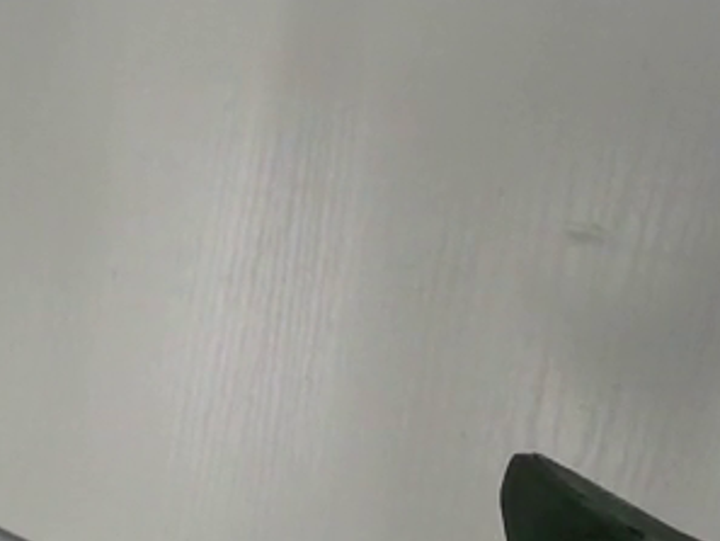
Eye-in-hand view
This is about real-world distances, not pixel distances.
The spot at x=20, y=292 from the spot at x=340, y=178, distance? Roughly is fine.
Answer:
roughly 6 inches
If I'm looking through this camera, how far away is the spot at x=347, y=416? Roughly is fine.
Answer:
roughly 13 inches
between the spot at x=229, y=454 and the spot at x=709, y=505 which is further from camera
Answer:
the spot at x=229, y=454
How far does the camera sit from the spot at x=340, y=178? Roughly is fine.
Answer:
roughly 13 inches
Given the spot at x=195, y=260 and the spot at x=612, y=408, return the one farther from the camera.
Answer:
the spot at x=195, y=260
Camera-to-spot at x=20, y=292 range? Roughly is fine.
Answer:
roughly 15 inches
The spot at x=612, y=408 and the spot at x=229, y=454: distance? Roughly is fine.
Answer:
roughly 5 inches
